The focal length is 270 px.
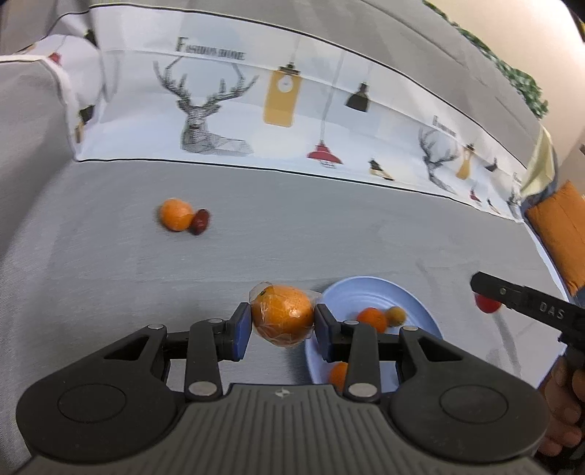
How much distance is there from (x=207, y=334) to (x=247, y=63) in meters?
0.49

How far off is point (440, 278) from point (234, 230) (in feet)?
1.13

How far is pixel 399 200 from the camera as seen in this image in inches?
20.54

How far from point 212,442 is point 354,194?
1.565ft

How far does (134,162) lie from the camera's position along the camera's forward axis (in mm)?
346

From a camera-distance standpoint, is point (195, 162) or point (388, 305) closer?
point (388, 305)

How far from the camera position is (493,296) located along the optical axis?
17.3 centimetres

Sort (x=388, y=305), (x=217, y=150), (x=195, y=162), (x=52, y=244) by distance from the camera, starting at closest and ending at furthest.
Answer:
(x=52, y=244) → (x=388, y=305) → (x=195, y=162) → (x=217, y=150)

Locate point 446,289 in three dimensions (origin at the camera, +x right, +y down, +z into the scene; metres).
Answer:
(0.272, 0.078, 0.397)

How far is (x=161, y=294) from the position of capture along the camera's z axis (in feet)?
0.81

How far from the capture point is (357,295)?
319mm

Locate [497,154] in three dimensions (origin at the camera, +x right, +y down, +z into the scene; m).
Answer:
(0.747, -0.316, 0.701)

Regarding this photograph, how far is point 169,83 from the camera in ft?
1.25

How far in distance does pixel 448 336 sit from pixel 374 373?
14.08 inches

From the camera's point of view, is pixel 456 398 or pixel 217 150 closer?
pixel 456 398

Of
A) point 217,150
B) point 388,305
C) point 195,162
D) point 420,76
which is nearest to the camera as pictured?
point 388,305

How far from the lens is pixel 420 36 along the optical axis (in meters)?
0.43

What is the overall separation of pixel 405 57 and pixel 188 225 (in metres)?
0.58

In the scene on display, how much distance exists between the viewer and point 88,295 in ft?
0.70

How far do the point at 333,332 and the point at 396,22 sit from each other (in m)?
0.64

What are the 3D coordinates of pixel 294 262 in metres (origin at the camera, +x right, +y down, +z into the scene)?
(0.011, 0.023, 0.333)

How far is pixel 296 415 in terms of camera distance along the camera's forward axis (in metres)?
0.05
